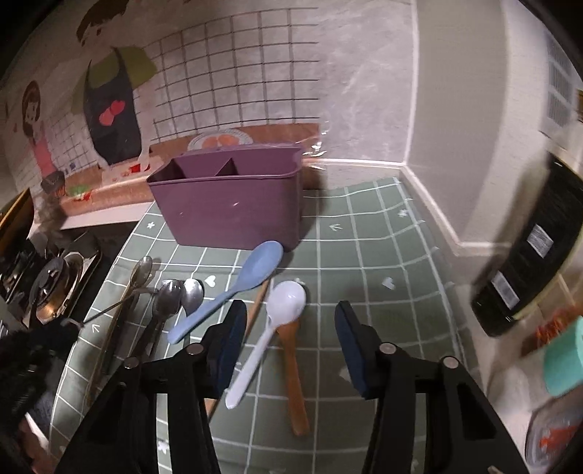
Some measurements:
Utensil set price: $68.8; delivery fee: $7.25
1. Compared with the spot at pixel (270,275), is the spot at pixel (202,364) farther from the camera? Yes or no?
No
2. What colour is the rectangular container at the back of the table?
The container is purple.
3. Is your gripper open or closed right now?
It is open.
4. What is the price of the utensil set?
The utensil set costs $68.8.
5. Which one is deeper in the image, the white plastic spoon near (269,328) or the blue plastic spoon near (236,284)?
The blue plastic spoon
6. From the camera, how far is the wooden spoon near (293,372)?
About 166 millimetres
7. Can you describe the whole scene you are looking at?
You are looking down at a table covered with a dark green cloth with a white grid pattern, with several spoons laid out on it and an open container behind them. The wall at the back has cartoon figures and a tile pattern on it. Your black gripper fingers reach in from the bottom of the view.
